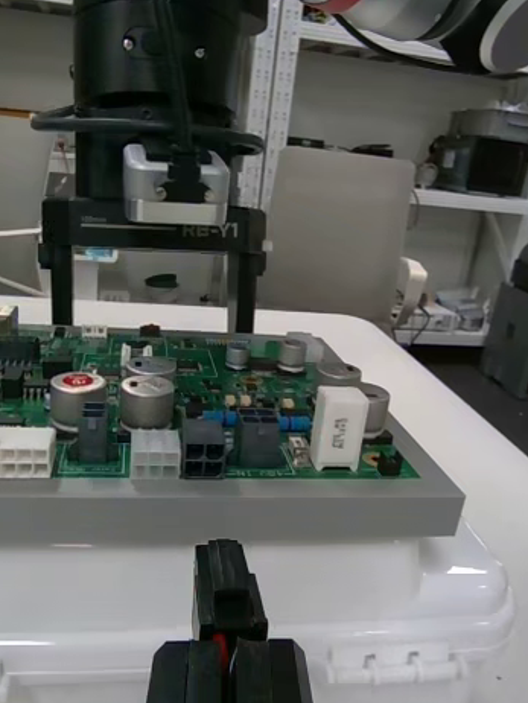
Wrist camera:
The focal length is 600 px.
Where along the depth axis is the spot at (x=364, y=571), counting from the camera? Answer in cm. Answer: 18.5
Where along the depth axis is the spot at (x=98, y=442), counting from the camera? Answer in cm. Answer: 17.4
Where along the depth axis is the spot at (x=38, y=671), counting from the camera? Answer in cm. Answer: 17.2
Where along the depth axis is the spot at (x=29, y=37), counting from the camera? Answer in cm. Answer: 239.8
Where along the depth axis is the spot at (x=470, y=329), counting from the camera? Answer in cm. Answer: 300.5
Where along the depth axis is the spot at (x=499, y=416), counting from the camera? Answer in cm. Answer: 252.7
